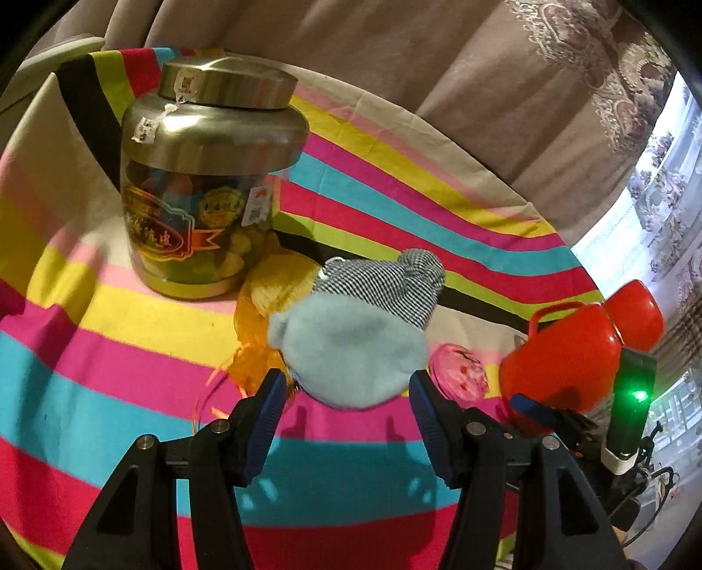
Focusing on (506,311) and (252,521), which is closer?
(252,521)

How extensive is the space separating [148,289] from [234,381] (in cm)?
10.5

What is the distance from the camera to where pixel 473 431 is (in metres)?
0.072

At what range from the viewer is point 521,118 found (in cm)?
34.4

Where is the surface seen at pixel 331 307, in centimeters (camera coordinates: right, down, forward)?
(-1.0, 0.3, 17.7)

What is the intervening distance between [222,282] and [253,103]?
0.132 meters

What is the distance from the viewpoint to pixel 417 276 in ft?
0.891

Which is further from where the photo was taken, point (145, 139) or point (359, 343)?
point (359, 343)

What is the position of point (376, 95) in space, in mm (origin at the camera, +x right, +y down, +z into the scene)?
(50, -345, 351)

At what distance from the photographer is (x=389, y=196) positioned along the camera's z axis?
17.48 inches

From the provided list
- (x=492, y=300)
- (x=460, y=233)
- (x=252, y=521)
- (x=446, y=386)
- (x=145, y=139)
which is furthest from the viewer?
(x=460, y=233)

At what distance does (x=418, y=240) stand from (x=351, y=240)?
146 millimetres

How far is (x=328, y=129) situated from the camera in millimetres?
372

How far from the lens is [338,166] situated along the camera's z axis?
39.7cm

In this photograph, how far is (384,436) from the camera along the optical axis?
0.634 ft

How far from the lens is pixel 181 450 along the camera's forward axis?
2.63 inches

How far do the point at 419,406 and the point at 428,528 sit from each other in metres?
0.149

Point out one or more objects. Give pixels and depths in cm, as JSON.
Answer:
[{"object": "glossy red kettle-like vessel", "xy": [566, 355], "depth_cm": 21.5}]
